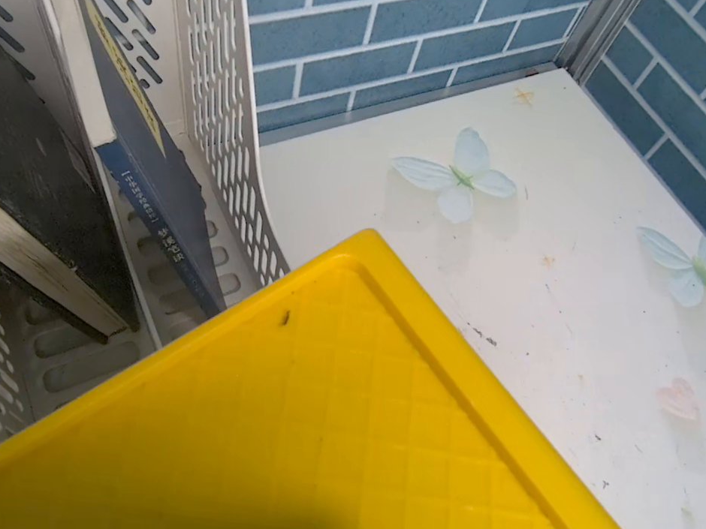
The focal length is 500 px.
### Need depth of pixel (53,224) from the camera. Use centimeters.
roughly 24.7 centimeters

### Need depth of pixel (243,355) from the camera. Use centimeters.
roughly 11.8 centimeters

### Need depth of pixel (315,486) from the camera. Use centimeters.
roughly 10.5 centimeters

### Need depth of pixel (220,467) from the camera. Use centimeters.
roughly 10.5 centimeters

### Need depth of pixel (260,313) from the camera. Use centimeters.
roughly 12.5 centimeters

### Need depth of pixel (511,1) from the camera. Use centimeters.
roughly 51.4 centimeters

